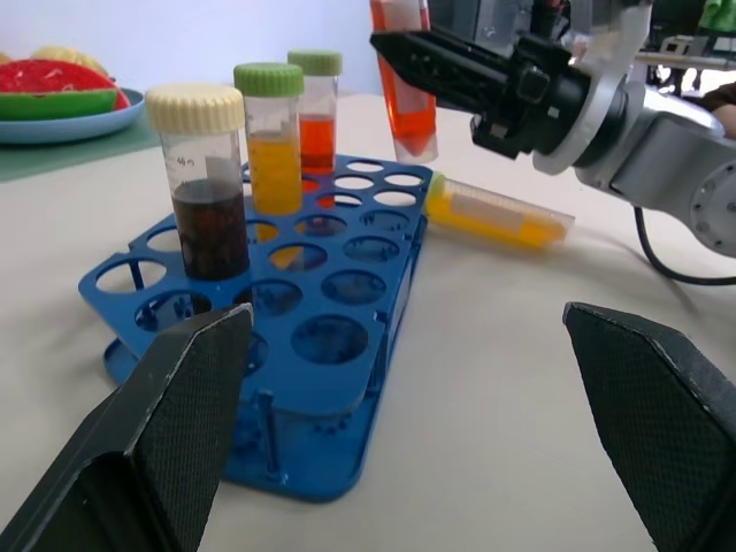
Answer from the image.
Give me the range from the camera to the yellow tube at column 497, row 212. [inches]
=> 13.2 in.
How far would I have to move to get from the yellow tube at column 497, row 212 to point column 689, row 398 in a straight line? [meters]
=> 0.283 m.
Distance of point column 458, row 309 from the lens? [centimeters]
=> 26.4 cm.
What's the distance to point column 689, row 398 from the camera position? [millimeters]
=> 63 mm.
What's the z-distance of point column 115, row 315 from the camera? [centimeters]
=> 17.6 cm.
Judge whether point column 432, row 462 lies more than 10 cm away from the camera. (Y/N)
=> Y.
